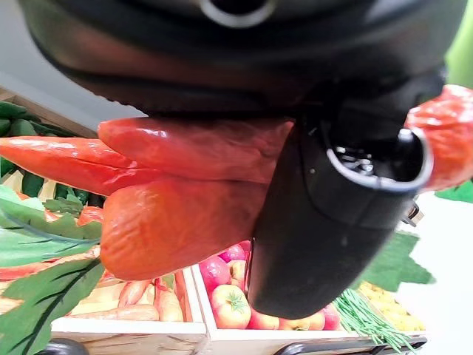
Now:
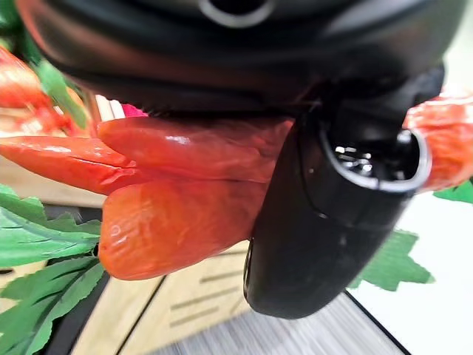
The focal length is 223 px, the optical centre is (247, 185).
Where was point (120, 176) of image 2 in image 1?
moved
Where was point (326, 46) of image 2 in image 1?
on the gripper
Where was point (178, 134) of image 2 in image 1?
moved
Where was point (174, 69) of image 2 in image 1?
on the gripper
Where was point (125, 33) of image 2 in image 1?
on the gripper
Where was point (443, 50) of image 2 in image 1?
on the gripper
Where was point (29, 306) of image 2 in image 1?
moved
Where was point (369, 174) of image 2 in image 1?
on the gripper
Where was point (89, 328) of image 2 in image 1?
out of view
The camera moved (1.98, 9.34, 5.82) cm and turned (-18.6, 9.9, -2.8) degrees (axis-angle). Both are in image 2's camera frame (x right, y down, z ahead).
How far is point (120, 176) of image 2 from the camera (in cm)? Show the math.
Same point in image 1: it moved, so can't triangulate
Estimated depth ~ 8.2 cm
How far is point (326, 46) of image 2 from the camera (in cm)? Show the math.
Same point in image 1: it moves with the camera, so can't triangulate
Estimated depth ~ 4.3 cm
